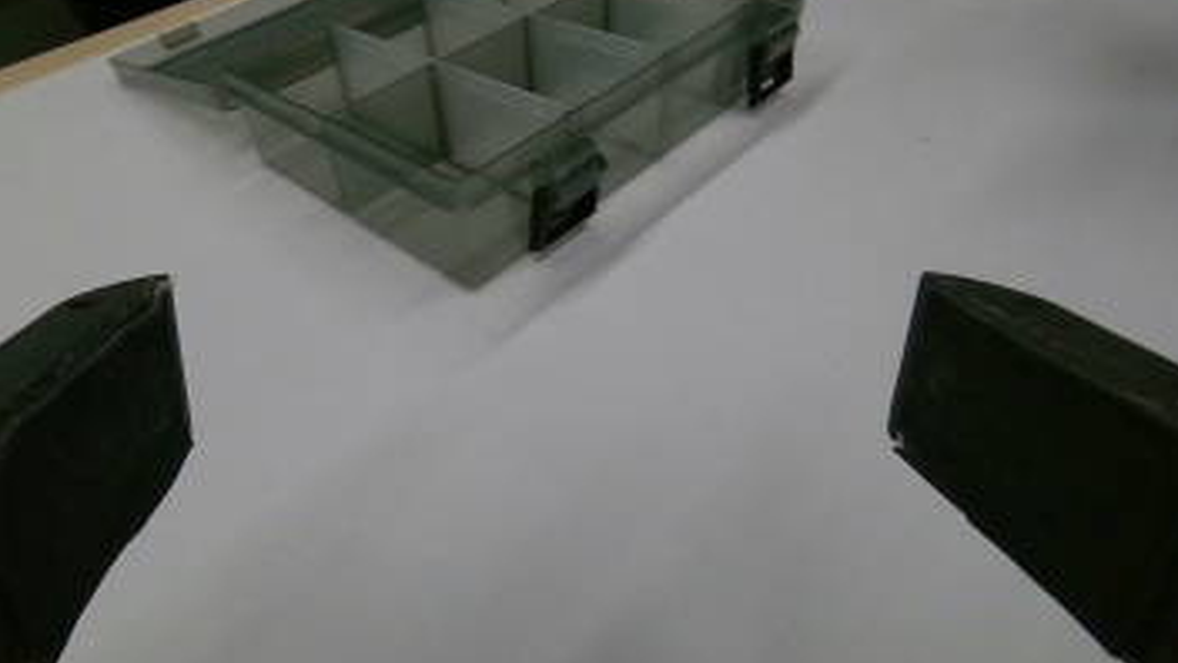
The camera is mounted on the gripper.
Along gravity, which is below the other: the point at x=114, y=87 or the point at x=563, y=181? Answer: The point at x=114, y=87.
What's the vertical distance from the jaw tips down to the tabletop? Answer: 0.069 metres.
